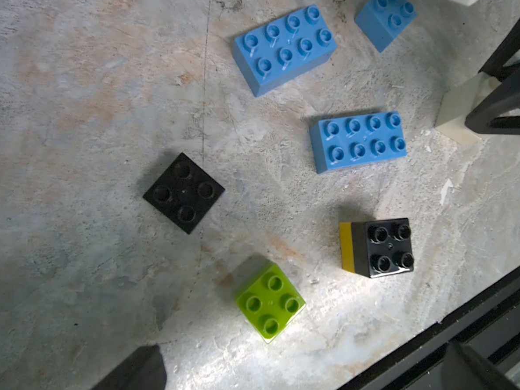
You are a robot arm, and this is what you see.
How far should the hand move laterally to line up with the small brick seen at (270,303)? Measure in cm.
left 2 cm

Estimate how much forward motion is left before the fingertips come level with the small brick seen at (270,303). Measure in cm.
approx. 7 cm

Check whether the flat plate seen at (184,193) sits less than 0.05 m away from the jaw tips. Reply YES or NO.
NO

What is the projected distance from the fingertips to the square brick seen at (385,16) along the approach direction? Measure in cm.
approx. 19 cm

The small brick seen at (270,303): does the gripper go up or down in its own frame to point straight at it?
down

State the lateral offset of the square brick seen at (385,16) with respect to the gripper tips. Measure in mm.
right 62 mm

